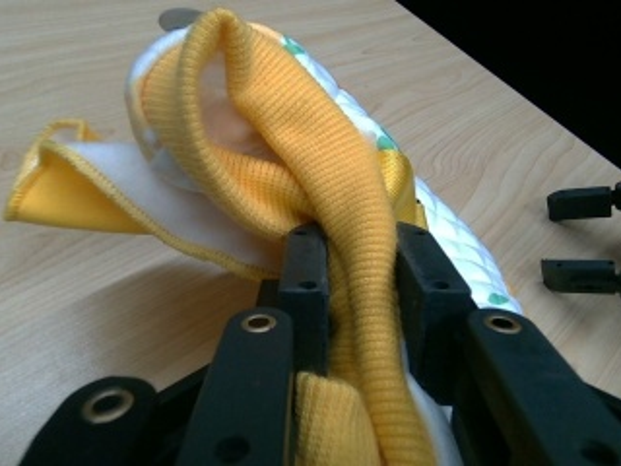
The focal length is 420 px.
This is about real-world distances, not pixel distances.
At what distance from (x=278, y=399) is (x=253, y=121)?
6.4cm

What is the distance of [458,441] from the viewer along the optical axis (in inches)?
2.93

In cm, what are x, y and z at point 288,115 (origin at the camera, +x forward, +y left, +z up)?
(9.6, 0.5, 2.7)

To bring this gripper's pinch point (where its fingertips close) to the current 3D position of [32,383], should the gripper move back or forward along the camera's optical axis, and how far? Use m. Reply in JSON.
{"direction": "forward", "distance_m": 0.062}

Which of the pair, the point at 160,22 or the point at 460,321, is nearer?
the point at 460,321

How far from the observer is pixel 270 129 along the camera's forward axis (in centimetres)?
9.6

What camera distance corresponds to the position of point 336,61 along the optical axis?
37.0cm

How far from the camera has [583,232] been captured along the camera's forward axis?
317 mm

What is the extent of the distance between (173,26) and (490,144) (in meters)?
0.281

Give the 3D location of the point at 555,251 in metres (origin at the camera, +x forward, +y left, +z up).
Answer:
(0.298, -0.176, -0.013)

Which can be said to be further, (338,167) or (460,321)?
(338,167)

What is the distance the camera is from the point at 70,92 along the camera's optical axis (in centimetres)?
27.3

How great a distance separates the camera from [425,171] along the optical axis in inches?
12.30

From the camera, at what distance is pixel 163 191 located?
111 millimetres

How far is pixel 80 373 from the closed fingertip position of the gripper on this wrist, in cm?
14.0

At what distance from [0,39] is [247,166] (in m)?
0.290

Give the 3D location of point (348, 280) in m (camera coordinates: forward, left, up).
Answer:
(0.093, -0.008, -0.010)

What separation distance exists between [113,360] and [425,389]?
156mm

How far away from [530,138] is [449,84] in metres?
0.089

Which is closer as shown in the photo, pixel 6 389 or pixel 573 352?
pixel 6 389

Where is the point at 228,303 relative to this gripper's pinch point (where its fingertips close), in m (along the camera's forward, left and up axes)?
(0.102, 0.053, -0.030)

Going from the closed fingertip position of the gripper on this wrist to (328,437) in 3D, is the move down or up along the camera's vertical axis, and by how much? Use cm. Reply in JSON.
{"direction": "down", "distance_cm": 2.6}

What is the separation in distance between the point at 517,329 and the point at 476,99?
14.58 inches

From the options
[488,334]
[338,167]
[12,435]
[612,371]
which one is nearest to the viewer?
[488,334]

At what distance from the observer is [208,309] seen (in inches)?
8.29

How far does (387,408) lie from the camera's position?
0.077 m

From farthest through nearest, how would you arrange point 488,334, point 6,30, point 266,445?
point 6,30
point 488,334
point 266,445
